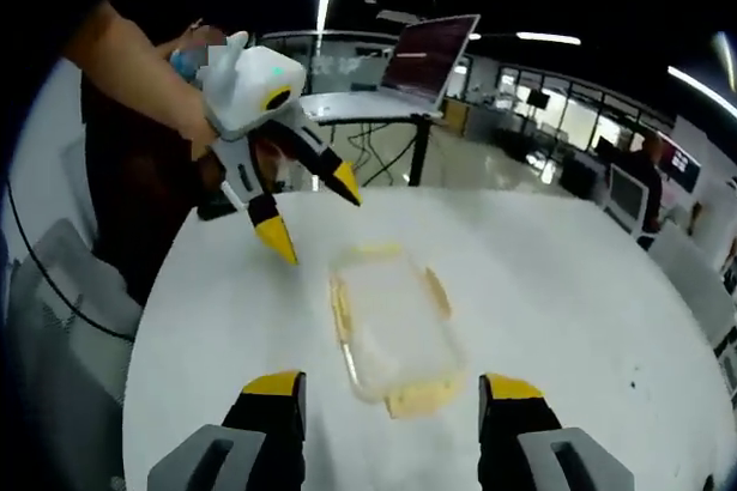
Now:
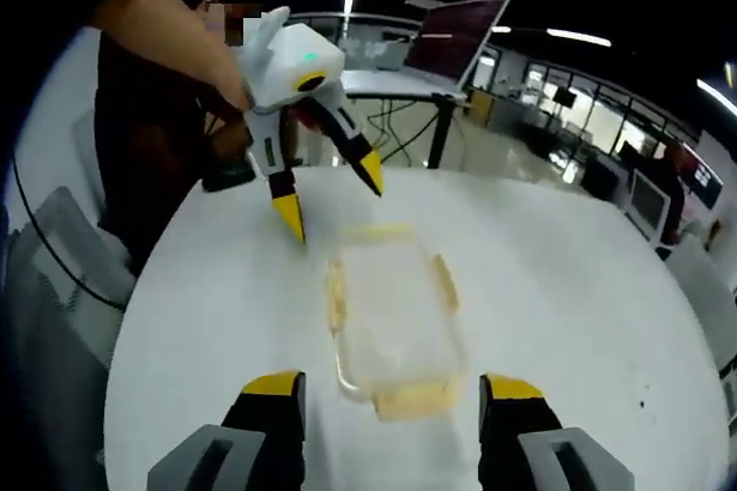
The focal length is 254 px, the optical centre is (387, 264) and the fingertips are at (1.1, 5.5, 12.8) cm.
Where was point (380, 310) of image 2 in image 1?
[380, 322]
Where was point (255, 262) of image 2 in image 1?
[250, 288]
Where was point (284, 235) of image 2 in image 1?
[272, 260]
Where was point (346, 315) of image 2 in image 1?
[352, 328]
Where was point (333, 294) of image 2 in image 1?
[339, 310]
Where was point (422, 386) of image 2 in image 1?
[427, 385]
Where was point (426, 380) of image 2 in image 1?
[429, 379]
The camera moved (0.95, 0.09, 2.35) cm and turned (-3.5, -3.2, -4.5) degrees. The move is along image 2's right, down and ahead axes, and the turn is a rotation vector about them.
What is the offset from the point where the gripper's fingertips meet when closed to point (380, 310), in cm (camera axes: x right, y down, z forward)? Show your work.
Match in image 1: (380, 322)
Lens distortion: small
Without the rotation = (380, 322) rotated by (3.5, 3.2, 4.5) degrees = (390, 306)
Shift in x = 390 − 380 = 10 px
Pixels from centre = 390 − 387 = 3 px
Depth = (focal length × move right − pixels from centre × move ahead) ÷ shift = (254 × 0.95 − 3 × 2.35) ÷ 10 = (241.3 − 7.05) ÷ 10 = 234.25 ÷ 10 = 23.4 cm
Right of the camera = (x − centre x) × depth ÷ focal length = (380 − 387) × 23.4 ÷ 254 = -0.6 cm
Down from the camera = (y − centre y) × depth ÷ focal length = (310 − 264) × 23.4 ÷ 254 = 4.2 cm
From the fingertips = (right, down, depth) − fingertips = (-0.6, 4.2, 23.4) − (1.1, 5.5, 12.8) = (-1.7, -1.3, 10.6) cm
Would closing now pinch that exact spot? no
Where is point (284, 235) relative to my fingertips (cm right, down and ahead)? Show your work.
Match in image 1: (272, 260)
Lens distortion: small
Without the rotation = (272, 260) rotated by (3.5, 3.2, 4.5) degrees = (290, 236)
Shift in x = 290 − 284 = 6 px, too small to triangulate
Depth ≈ 27.6 cm
Right of the camera ≈ -11.9 cm
Down from the camera ≈ -3.4 cm
From the fingertips = (right, down, depth) − fingertips = (-11.9, -3.4, 27.6) − (1.1, 5.5, 12.8) = (-13.0, -8.9, 14.8) cm
Would closing now pinch that exact spot? no
